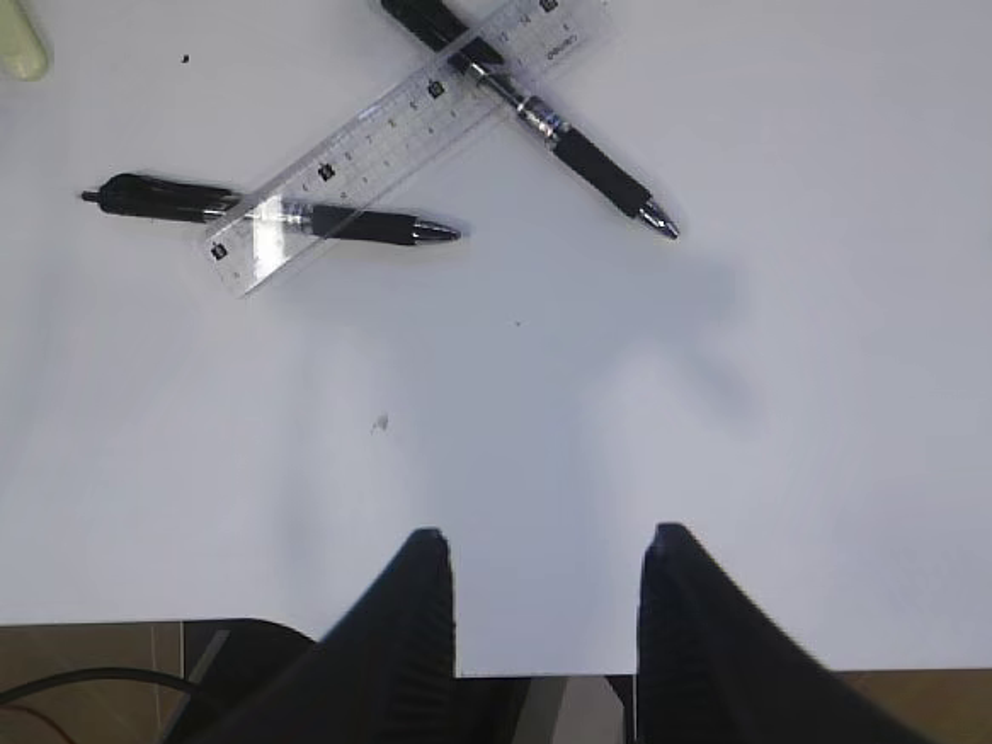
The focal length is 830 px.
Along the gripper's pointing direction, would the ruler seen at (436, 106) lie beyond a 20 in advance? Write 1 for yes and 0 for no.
0
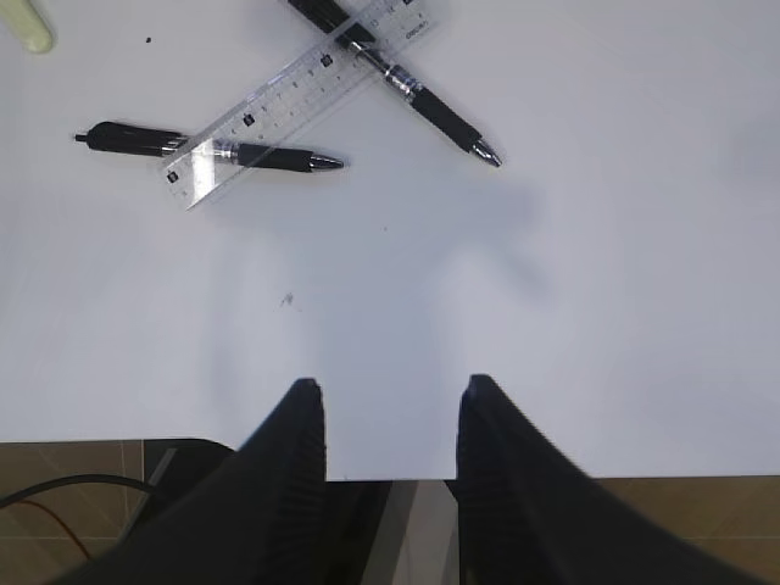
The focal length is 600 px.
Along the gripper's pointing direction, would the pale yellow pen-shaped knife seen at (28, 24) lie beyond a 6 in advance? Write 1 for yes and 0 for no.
1
